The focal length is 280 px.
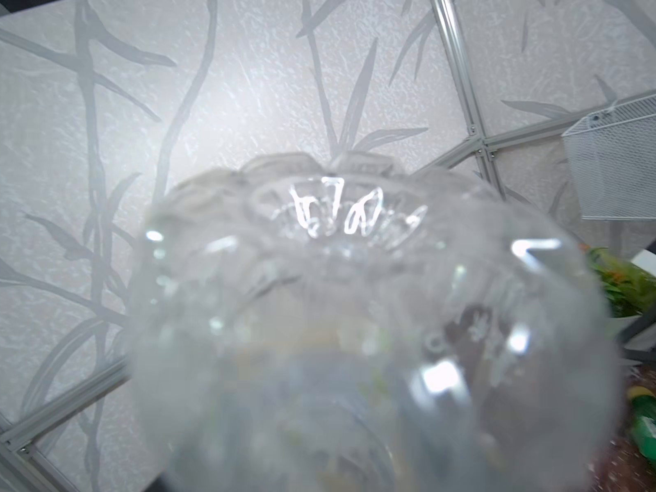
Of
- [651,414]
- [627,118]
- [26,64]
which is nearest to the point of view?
[651,414]

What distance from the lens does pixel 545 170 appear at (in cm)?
70.1

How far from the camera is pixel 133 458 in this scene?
1.846ft

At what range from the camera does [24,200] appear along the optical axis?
0.466 metres

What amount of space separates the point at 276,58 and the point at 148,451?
821mm

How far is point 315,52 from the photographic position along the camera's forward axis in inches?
24.38

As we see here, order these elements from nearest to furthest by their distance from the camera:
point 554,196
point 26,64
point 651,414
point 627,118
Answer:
point 651,414 < point 26,64 < point 627,118 < point 554,196

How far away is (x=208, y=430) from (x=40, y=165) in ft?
1.711

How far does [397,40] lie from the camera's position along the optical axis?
0.688 metres

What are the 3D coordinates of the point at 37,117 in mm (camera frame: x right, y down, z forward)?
(-491, -202, 462)

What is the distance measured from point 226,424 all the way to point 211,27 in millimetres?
678

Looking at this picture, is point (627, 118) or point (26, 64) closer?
point (26, 64)

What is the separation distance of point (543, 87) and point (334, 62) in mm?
476

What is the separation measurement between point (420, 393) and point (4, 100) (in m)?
0.722

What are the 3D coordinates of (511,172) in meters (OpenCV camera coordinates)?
(0.517, -0.194, 0.780)

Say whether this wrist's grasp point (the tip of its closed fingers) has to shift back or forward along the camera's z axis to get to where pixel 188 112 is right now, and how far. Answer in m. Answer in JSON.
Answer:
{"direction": "forward", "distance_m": 0.448}

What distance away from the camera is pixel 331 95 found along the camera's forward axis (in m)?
0.644

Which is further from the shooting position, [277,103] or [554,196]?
[554,196]

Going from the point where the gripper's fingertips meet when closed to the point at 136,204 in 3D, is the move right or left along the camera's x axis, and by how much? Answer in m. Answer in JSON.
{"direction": "left", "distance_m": 0.367}

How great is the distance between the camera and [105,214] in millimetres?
510

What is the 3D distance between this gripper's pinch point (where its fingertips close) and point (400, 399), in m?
0.149

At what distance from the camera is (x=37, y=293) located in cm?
48.3

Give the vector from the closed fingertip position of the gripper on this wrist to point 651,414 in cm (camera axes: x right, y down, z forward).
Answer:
(45.9, 17.3, 29.7)

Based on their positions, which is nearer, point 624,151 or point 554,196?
point 624,151

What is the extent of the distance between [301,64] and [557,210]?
73.4 cm

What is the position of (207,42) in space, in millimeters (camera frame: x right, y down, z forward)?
(-239, -376, 541)

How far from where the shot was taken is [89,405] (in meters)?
0.526
